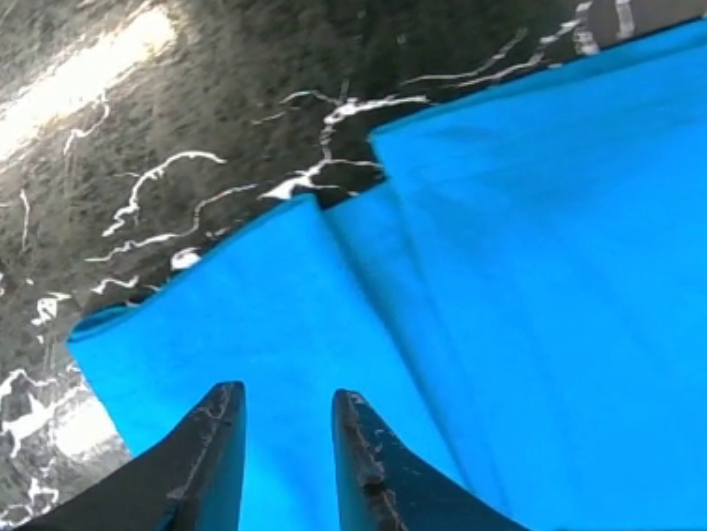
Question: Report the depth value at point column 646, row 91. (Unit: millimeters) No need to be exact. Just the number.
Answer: 204

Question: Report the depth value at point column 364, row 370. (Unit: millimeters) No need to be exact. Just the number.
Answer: 219

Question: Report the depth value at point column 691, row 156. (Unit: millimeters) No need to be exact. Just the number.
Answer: 210

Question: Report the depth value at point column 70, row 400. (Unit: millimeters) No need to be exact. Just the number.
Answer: 216

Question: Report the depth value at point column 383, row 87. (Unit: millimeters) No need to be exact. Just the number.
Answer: 203

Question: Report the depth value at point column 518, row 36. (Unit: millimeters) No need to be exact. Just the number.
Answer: 204

